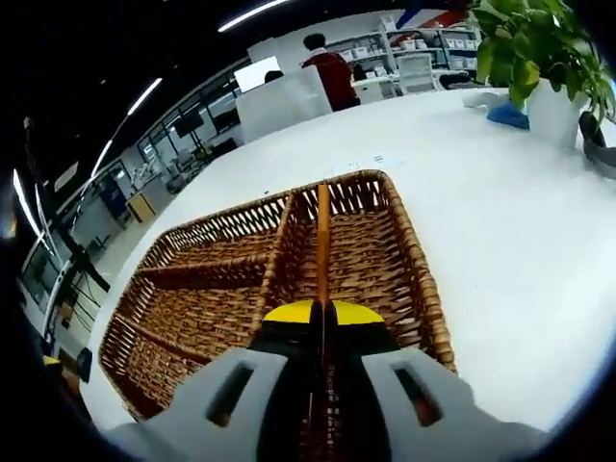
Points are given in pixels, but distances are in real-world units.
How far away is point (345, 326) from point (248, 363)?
0.148 feet

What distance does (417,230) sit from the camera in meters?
0.18

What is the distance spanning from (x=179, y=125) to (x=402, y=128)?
3626 mm

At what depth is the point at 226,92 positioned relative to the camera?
11.858 ft

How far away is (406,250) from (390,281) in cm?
4.1

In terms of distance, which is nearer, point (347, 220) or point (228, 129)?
point (347, 220)

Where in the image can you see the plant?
(539, 48)

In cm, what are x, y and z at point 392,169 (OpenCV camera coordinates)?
(10.6, -6.6, 27.6)

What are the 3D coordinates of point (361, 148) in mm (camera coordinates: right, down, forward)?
(81, -129, 370)

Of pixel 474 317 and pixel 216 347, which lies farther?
pixel 216 347

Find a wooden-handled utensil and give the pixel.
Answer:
(322, 241)

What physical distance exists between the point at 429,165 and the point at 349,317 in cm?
24.8

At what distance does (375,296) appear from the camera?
0.14 m

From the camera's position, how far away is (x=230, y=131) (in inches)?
133.27

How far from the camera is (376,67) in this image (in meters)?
2.93

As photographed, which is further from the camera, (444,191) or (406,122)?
(406,122)

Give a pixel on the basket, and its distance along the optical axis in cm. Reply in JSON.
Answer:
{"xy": [192, 308], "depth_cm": 17.9}

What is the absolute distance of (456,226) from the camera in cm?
16.0

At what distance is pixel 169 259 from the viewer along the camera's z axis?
0.27 metres

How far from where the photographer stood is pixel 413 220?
0.19 meters
